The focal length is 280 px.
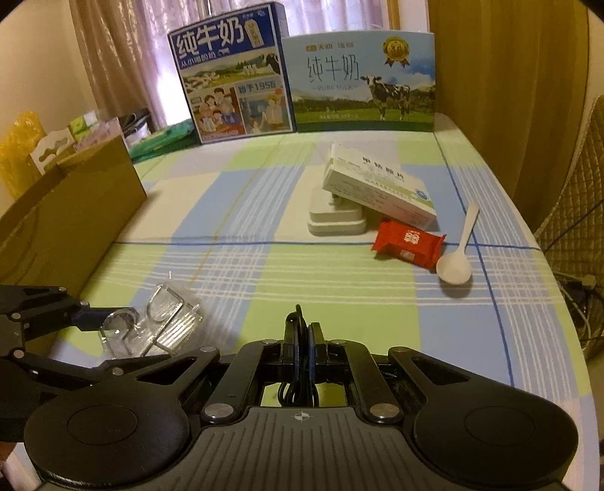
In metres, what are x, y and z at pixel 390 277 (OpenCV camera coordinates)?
(0.083, 0.015, 0.254)

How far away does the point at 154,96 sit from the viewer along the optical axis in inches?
51.09

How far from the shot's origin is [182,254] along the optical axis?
12.73 inches

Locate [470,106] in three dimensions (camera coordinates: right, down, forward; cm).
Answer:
(41.2, -37.5, 51.6)

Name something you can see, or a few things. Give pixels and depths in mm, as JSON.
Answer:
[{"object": "white spoon", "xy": [458, 257], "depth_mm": 251}, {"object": "red snack packet", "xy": [407, 243], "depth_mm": 255}, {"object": "white charger block", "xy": [336, 219], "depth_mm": 291}, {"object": "cardboard box", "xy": [64, 223], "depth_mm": 268}, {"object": "medicine box", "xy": [377, 185], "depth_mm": 261}]

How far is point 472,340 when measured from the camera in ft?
0.633

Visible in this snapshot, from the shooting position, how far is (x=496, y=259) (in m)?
0.244

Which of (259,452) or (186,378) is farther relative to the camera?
(186,378)

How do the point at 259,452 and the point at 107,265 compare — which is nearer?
the point at 259,452

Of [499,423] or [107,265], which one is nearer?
[499,423]

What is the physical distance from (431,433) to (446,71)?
0.703 meters

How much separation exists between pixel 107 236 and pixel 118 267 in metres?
0.070

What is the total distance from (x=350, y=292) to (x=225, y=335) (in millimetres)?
117

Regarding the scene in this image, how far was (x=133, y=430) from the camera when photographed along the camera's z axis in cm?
4.3

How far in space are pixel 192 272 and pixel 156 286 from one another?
0.048m

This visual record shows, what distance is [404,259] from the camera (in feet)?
0.867

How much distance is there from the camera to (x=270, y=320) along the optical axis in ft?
0.788

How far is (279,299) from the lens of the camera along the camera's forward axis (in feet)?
0.840
